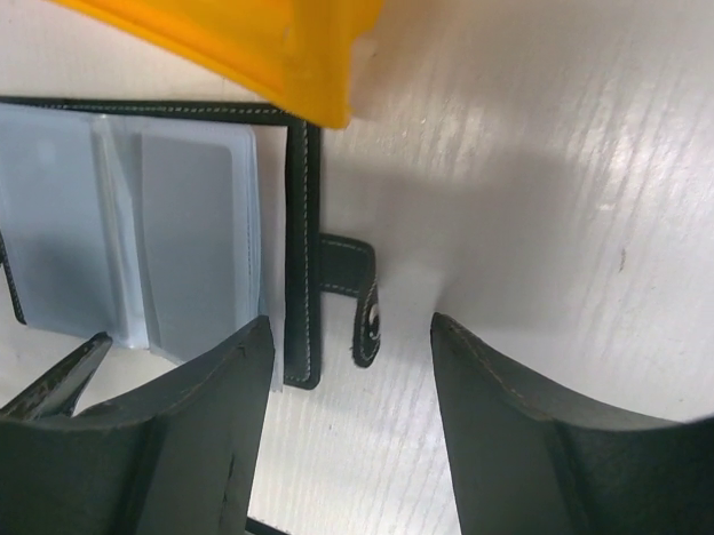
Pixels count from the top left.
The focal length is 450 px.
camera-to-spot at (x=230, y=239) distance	168 millimeters.
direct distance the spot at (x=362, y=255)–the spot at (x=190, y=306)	82 millimeters.
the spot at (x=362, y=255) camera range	150 millimeters.
